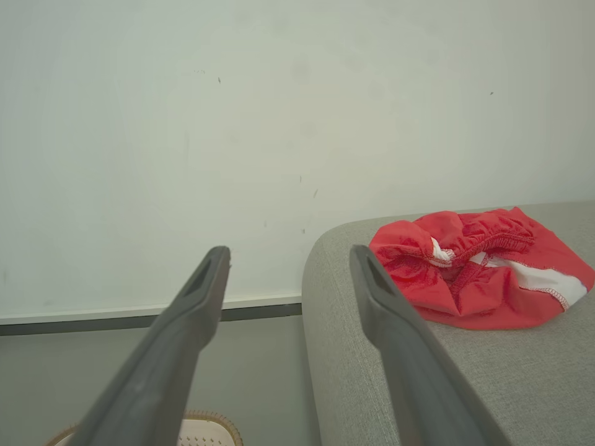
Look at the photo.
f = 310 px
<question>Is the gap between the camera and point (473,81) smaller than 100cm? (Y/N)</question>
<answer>Y</answer>
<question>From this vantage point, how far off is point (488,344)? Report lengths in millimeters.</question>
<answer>It's about 268mm away.</answer>
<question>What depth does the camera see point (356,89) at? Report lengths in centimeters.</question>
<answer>61.6cm or so.</answer>
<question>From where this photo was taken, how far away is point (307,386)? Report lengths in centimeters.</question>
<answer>I'd estimate 62.1cm.</answer>
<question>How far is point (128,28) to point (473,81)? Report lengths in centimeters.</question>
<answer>It's about 66.5cm.</answer>
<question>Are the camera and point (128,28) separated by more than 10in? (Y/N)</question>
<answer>Y</answer>
